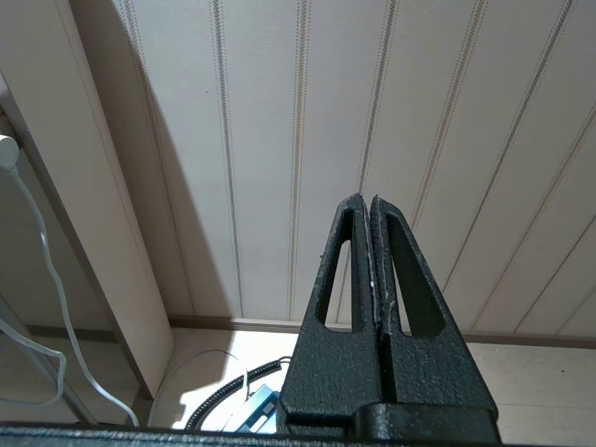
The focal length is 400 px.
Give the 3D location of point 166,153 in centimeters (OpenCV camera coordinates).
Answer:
(-23.4, -12.6, 73.7)

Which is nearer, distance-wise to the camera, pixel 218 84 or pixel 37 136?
pixel 37 136

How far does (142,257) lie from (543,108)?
0.787m

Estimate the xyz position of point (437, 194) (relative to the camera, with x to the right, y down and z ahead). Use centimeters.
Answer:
(26.5, -5.4, 73.5)

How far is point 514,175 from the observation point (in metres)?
0.685

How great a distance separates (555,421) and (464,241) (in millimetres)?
510

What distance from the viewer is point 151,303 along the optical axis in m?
0.900

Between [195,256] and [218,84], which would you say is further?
[195,256]

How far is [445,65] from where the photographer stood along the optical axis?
0.579 metres

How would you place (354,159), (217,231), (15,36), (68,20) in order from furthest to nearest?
(217,231) → (354,159) → (68,20) → (15,36)

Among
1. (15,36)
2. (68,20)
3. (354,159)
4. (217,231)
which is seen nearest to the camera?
(15,36)

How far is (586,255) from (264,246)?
2.237ft

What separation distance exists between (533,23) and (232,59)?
17.11 inches

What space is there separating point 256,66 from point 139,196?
36.3cm

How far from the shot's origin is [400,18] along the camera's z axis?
1.794 ft

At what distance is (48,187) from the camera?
1.767 ft

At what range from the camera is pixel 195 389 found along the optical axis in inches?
38.67

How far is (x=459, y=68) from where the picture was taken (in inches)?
22.83

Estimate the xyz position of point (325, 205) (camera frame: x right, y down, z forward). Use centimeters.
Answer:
(5.6, -3.6, 78.5)

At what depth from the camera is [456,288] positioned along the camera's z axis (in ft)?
2.975

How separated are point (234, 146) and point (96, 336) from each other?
0.732 metres

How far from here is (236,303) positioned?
1.017 metres

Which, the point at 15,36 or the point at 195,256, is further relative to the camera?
the point at 195,256
